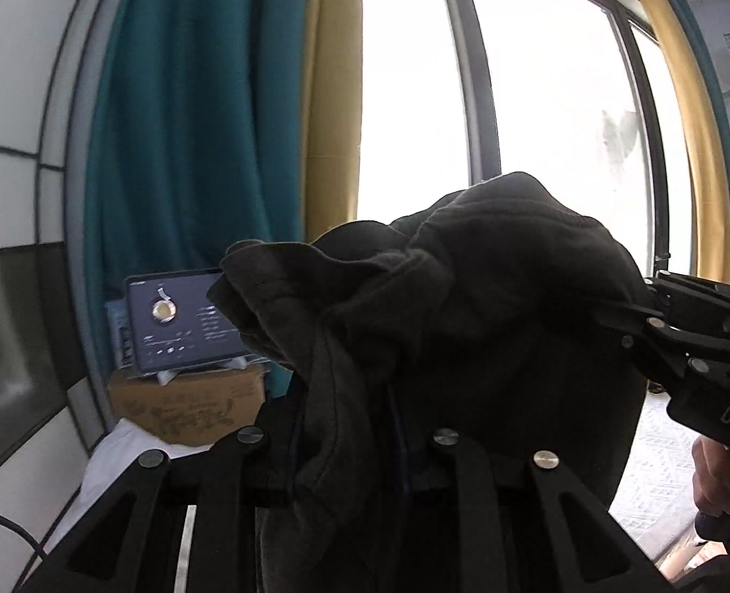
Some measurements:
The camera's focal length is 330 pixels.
Q1. Depth difference? the spot at pixel column 558, row 131 vs. the spot at pixel column 356, row 148. Use centimetres. Don't use digits.
A1. Twenty centimetres.

Q2. Depth difference? the spot at pixel column 258, row 211 vs. the spot at pixel column 148, row 386. Use centimetres. Don't use digits.
A2. Eleven centimetres.

Q3. Depth difference? the spot at pixel column 558, row 176 vs. the spot at pixel column 84, row 195. Use centimetres. Don't use digits.
A3. Thirty-eight centimetres.

Q4. Looking at this photo, what's the depth of the spot at pixel column 78, row 304? Use centimetres. Don't use digits.
A4. Thirty-six centimetres.

Q5. Please compute the straight-line distance between the spot at pixel column 356, row 148 and the spot at pixel column 258, row 211. Use centimetres. Don't use digits.
A5. Nineteen centimetres.

Q6. What is the direct line distance between the spot at pixel column 558, row 176 and the spot at pixel column 148, row 386? Use centimetres. Don't use digits.
A6. One hundred centimetres.

